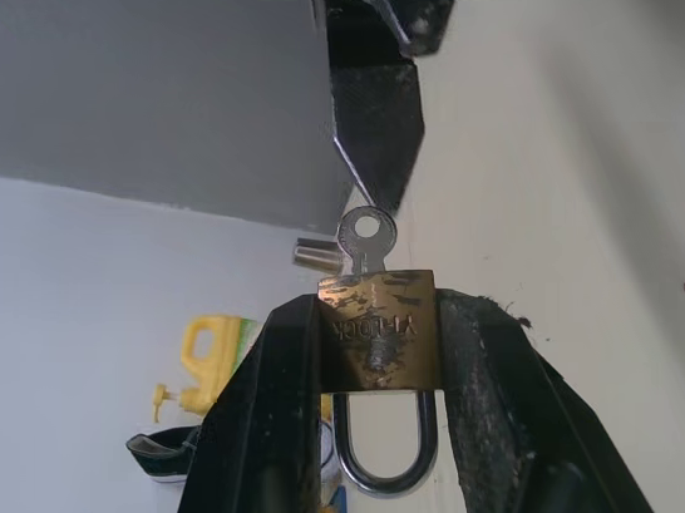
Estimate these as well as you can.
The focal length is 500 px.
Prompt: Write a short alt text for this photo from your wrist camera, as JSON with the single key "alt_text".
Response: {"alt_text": "A robot gripper's dark fingers around a worn brass padlock with a key in it, with a yellow pump bottle and a dark shoe in the background."}

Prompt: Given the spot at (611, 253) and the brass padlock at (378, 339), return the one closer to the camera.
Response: brass padlock at (378, 339)

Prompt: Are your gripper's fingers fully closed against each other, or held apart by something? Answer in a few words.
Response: Held apart, around a padlock

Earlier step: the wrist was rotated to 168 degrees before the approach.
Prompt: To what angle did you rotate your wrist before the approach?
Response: I rotated my wrist to 168 degrees before the approach.

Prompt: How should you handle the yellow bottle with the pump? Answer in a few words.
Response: Keep upright; avoid pressing the pump

